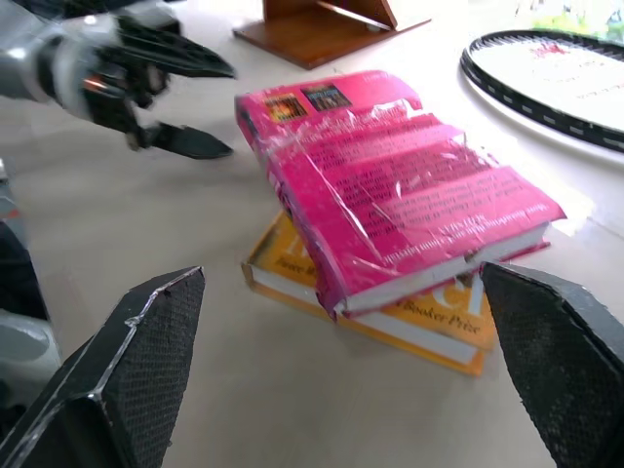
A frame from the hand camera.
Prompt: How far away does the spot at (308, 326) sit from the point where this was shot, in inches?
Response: Approximately 9.3 inches

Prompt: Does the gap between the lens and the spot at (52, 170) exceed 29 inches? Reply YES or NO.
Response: NO

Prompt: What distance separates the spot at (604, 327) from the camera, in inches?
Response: Approximately 2.5 inches

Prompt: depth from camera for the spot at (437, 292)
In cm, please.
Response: Approximately 22.3 centimeters

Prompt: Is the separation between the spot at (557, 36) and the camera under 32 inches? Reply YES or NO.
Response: YES

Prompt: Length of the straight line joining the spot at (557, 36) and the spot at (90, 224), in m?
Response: Approximately 0.646 meters

